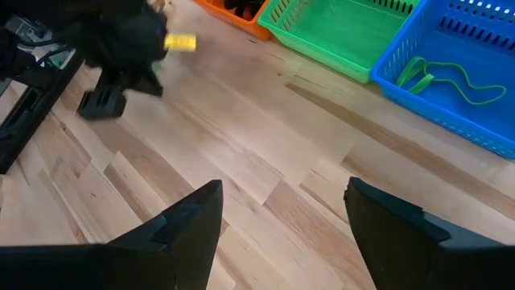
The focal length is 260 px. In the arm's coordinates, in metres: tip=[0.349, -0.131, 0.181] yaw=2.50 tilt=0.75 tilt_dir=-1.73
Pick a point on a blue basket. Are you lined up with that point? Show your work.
Blue basket: at (474, 48)
Going straight down, the gripper lands at: (343, 210)
Error right in the picture ≈ 0.140 m
Error up in the picture ≈ 0.155 m
Picture right, in the arm's axes = (cos(yaw), sin(yaw)) = (cos(2.50), sin(2.50)) = (-0.801, 0.598)
Picture up, in the arm's axes = (-sin(yaw), cos(yaw)) = (-0.598, -0.801)
Move = error right * picture right + error up * picture up = 0.140 * (-0.801, 0.598) + 0.155 * (-0.598, -0.801) = (-0.205, -0.040) m
New position = tip + move = (0.349, -0.131) + (-0.205, -0.040) = (0.144, -0.171) m
Length of the move = sqrt((-0.205)^2 + (-0.040)^2) = 0.209 m
Lined up (within 0.02 m)? 0.209 >= 0.02, so no
